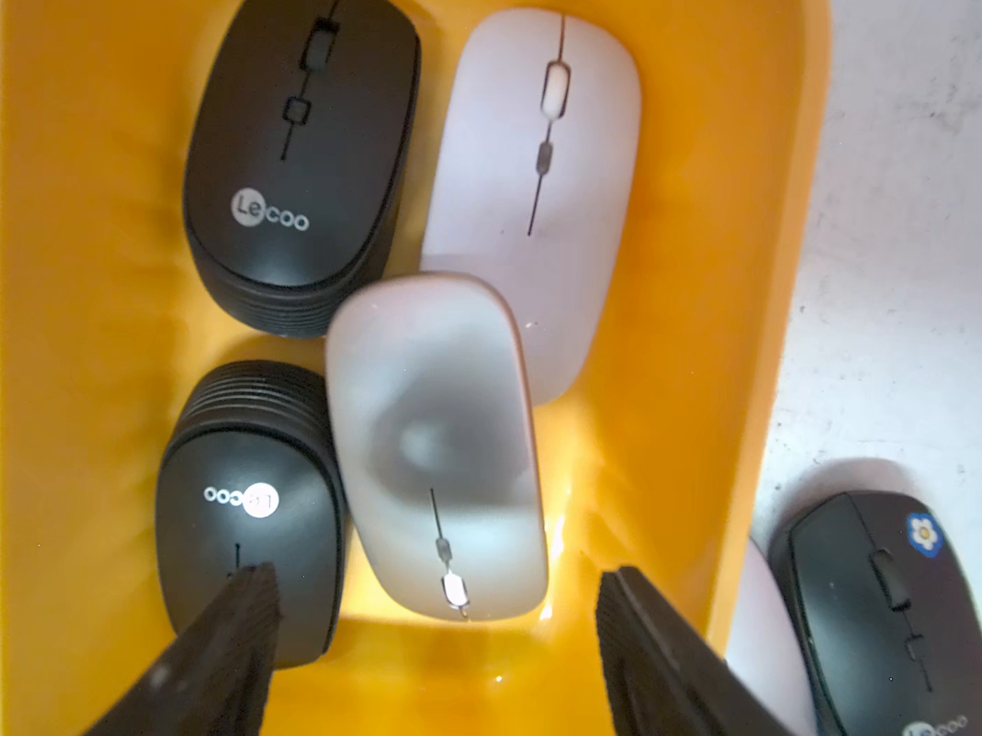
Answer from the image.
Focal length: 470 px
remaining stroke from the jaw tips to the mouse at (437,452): 4 cm
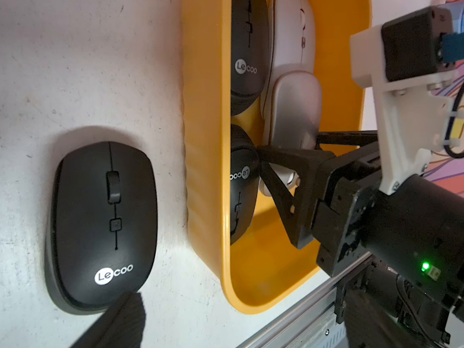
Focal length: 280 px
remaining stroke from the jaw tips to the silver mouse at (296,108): 17 cm
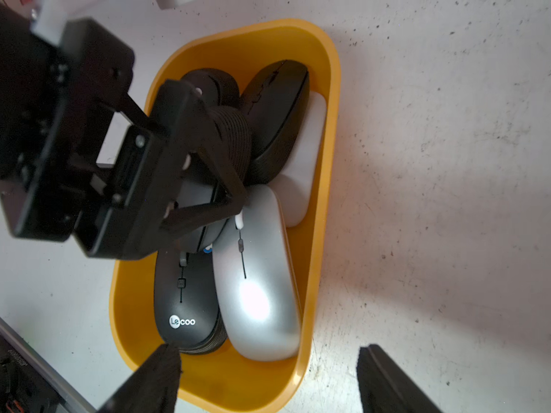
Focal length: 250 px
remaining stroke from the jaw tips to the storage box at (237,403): 3 cm
